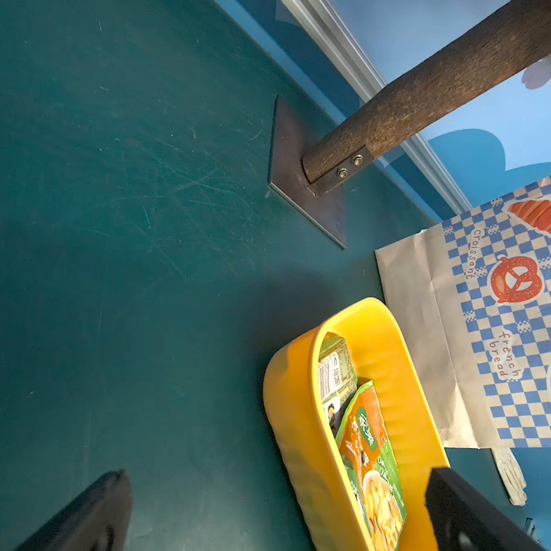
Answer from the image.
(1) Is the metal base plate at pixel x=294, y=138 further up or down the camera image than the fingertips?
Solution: In the camera image, the metal base plate at pixel x=294, y=138 appears further up.
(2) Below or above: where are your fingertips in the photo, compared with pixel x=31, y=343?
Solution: The fingertips appear below pixel x=31, y=343 in the photo.
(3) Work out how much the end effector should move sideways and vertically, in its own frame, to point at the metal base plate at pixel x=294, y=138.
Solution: Shift 0.6 inches right and 3.0 inches up.
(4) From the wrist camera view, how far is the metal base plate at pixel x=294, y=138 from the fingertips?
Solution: 13.7 inches, roughly.
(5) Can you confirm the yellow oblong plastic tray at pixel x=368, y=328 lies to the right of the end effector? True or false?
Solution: True.
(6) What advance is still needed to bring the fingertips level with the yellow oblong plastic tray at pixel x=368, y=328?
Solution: Looks like 7.6 inches.
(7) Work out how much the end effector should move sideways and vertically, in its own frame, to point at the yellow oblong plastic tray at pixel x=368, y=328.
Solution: It's 3.3 inches right and 3.0 inches down.
